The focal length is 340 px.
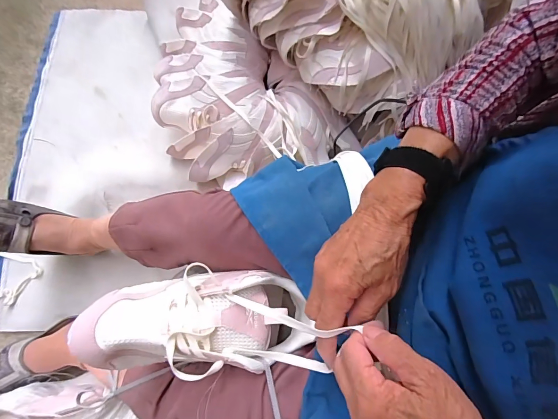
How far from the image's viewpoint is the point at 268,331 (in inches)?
13.68

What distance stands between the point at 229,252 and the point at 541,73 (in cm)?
32.4

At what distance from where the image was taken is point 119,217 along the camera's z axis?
1.730ft

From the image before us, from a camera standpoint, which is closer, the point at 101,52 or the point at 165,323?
the point at 165,323

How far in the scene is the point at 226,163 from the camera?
66.6 centimetres

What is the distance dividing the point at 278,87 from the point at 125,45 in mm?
428

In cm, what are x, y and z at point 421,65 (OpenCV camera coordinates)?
(22.1, -22.2, 51.7)

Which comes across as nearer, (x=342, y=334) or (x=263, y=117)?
(x=342, y=334)

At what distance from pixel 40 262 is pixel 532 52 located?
83.0cm

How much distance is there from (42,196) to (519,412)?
840 mm

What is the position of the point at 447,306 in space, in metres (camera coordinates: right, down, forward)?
(0.153, 0.088, 0.301)

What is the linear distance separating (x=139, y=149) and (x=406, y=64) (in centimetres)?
56.3

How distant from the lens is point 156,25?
0.82 meters

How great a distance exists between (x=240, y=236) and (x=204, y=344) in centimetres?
11.3

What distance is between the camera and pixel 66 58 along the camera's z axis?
82.2cm

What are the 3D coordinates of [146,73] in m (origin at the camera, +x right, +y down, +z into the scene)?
(-0.314, -0.322, 0.801)

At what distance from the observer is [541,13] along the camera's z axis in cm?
24.9

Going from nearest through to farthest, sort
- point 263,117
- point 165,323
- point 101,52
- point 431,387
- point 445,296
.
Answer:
point 431,387 < point 445,296 < point 165,323 < point 263,117 < point 101,52

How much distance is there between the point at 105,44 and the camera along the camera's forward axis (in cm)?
82.9

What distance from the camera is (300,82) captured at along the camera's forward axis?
65.4cm

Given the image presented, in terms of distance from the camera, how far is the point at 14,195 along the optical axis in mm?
719

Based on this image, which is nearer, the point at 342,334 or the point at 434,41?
the point at 342,334

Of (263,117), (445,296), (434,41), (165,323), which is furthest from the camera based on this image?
(263,117)
